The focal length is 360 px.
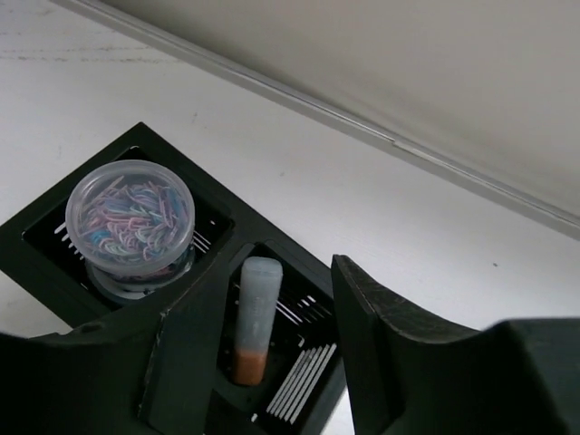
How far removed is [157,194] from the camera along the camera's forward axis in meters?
0.188

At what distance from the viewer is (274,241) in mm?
207

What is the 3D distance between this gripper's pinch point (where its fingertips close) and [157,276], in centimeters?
7.7

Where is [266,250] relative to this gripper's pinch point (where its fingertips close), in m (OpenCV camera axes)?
(-0.009, 0.000, 0.056)

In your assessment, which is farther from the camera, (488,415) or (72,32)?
(72,32)

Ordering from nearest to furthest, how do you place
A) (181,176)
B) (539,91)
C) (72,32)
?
(181,176), (539,91), (72,32)

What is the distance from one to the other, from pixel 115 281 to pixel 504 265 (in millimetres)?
414

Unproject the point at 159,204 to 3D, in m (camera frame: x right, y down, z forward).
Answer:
(-0.071, -0.010, 0.188)

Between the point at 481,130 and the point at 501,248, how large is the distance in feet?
0.473

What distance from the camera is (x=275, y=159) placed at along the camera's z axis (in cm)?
38.7

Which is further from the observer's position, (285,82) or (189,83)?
(285,82)

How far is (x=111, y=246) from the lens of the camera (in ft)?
0.574

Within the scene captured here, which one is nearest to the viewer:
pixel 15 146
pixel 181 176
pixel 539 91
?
pixel 181 176

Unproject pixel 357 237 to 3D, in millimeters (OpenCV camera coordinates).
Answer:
(69, 16, 375)

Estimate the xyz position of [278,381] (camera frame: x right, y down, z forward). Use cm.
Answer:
(-1.1, 12.2, 27.2)

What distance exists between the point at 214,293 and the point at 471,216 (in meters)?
0.398

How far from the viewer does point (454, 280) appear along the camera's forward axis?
0.387 m

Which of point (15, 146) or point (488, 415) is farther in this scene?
point (15, 146)

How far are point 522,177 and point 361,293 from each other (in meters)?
0.481

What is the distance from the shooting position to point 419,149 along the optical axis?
1.512 feet

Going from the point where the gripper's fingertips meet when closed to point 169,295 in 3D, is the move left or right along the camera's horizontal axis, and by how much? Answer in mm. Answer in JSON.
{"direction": "left", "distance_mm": 28}

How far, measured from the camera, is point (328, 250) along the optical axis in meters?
0.360

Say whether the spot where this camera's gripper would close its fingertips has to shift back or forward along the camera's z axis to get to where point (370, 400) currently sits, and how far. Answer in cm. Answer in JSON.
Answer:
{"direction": "back", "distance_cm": 7.3}

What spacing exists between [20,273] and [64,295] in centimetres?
2.3

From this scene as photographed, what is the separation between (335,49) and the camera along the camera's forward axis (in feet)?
1.286

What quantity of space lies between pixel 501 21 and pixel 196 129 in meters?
0.305

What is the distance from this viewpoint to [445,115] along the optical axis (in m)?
0.423
